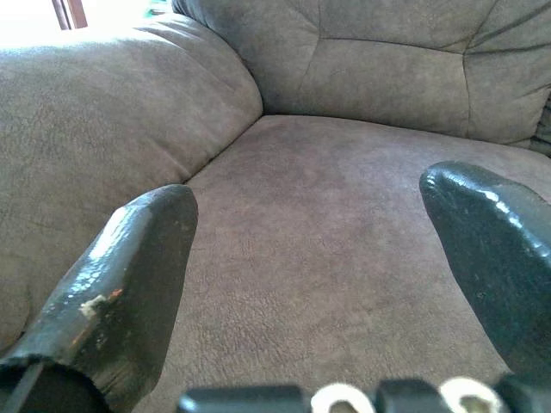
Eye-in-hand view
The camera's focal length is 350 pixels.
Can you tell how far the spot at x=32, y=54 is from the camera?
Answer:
32.5 centimetres
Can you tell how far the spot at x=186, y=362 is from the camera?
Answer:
23.6 centimetres
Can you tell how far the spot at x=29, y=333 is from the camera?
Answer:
5.4 centimetres
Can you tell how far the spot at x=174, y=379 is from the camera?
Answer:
23.1 centimetres
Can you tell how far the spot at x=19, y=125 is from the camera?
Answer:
26.2 centimetres
